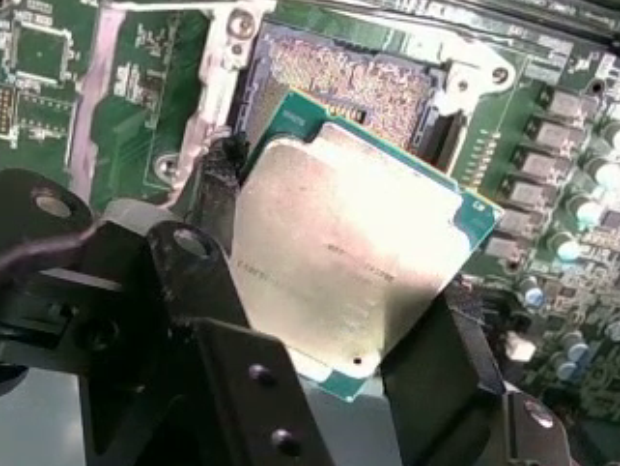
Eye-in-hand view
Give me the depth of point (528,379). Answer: 29.9 cm.
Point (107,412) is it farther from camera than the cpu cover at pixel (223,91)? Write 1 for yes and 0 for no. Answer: 0
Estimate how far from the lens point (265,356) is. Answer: 9.2 cm.
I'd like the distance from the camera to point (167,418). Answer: 9.0 cm.
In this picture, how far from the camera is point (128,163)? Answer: 25.1 cm.
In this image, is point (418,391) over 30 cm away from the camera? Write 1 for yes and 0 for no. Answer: 0
